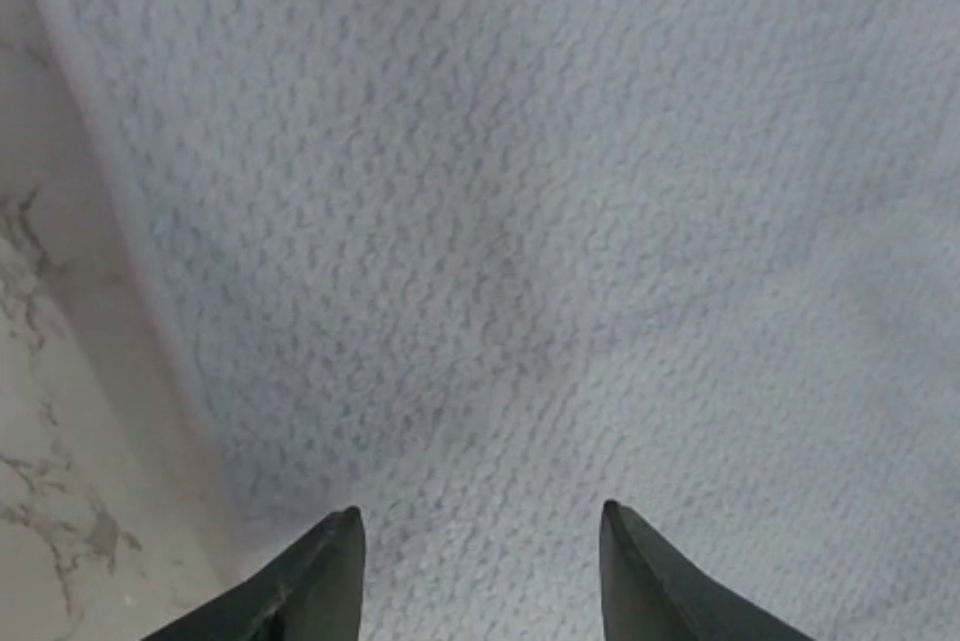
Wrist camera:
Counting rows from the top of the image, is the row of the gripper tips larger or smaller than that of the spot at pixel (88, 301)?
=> Larger.
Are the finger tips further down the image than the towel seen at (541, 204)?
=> Yes.
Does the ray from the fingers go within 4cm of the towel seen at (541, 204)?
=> Yes.
